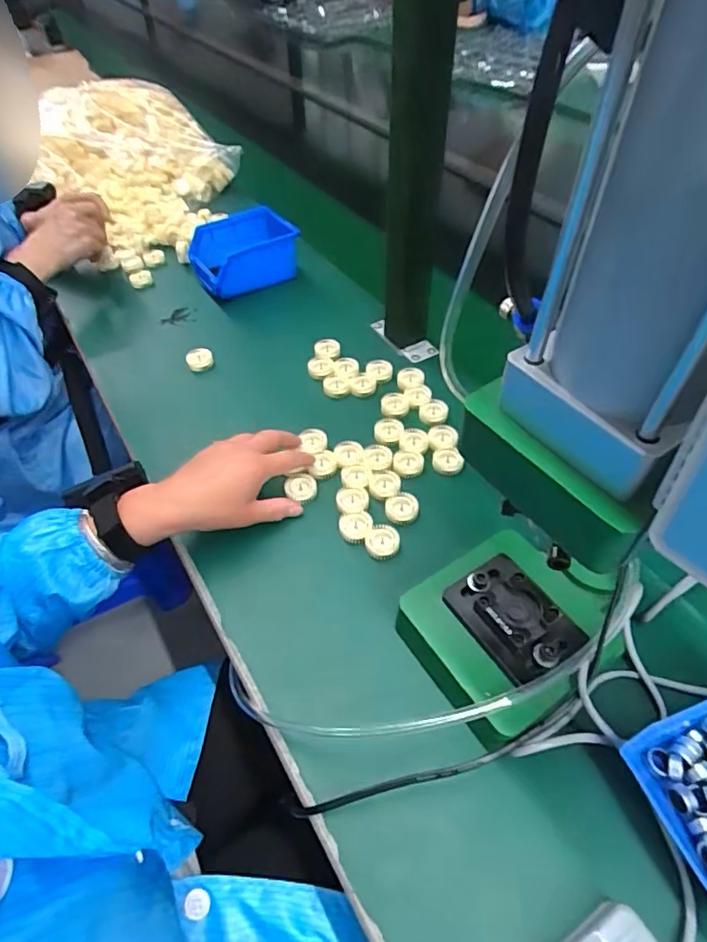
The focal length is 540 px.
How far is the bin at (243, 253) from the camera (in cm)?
78.8
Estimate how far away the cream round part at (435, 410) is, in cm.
61.2
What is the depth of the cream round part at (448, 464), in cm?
56.8
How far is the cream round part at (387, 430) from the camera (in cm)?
59.4
